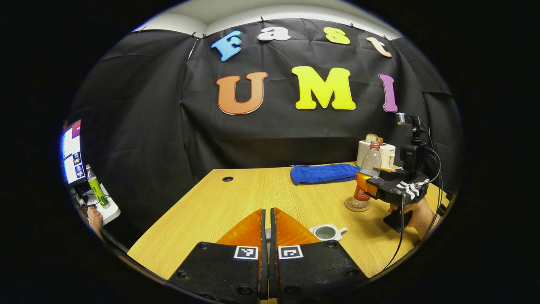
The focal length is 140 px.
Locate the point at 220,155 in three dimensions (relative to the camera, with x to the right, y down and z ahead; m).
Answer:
(-0.282, 0.005, 0.754)

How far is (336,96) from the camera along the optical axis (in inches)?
23.04

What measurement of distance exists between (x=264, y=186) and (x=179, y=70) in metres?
0.975

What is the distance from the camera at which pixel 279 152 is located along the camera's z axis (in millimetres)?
705

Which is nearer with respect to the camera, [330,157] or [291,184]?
[291,184]

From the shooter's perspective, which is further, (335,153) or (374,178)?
(335,153)

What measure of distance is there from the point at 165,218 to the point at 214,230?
17.4cm

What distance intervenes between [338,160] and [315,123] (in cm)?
27.7

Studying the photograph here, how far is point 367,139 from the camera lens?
0.570 metres

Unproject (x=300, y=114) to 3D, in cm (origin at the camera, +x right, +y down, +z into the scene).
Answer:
(16.1, -23.2, 64.7)

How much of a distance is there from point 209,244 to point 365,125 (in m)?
0.834

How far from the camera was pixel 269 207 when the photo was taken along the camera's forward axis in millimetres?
379

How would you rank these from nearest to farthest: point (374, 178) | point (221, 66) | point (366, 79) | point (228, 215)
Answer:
point (374, 178)
point (228, 215)
point (366, 79)
point (221, 66)

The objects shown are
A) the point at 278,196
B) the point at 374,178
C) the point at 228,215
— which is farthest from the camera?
the point at 278,196

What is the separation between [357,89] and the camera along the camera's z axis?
0.548 m

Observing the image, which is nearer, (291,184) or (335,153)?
(291,184)

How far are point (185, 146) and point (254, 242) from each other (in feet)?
2.682

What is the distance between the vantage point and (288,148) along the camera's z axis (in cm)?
69.3

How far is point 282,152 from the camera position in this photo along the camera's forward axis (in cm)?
70.4

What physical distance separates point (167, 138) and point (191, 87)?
39.2cm

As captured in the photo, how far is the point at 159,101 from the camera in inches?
20.25

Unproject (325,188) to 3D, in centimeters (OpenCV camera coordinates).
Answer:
(21.8, 14.6, 47.4)

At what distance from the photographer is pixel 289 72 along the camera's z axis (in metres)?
0.603
